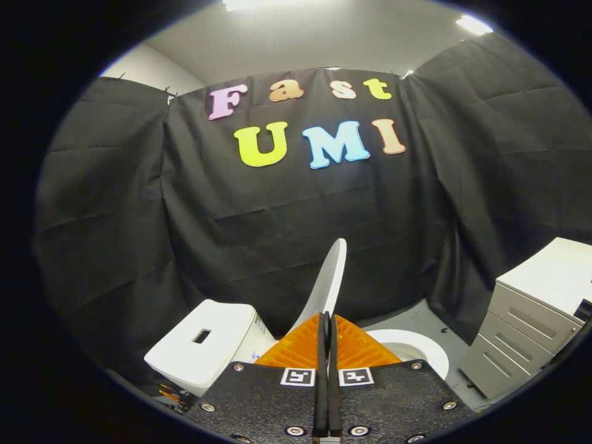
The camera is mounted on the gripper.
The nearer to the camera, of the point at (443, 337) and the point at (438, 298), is the point at (443, 337).
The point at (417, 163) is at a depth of 109.8 cm.
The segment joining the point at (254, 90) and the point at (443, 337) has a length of 217.5 cm.
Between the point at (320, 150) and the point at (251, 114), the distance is 56.2 cm.
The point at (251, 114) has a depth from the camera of 115.2 cm.
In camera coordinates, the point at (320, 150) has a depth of 113.4 cm.
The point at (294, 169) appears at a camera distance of 112.8 cm.
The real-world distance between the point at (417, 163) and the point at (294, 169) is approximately 79.4 cm.
